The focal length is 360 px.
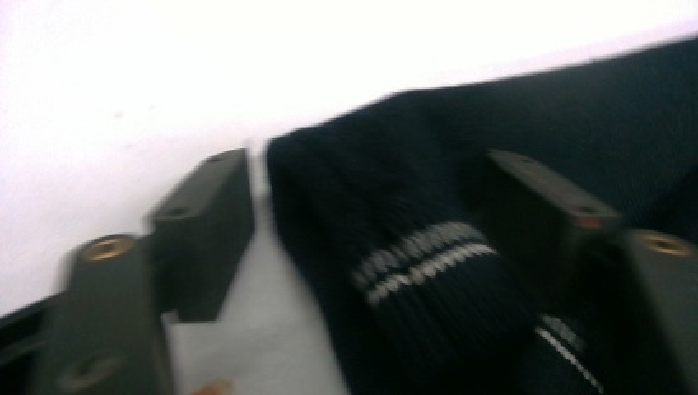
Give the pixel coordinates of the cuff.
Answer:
[423,257]

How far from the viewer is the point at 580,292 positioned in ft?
0.26
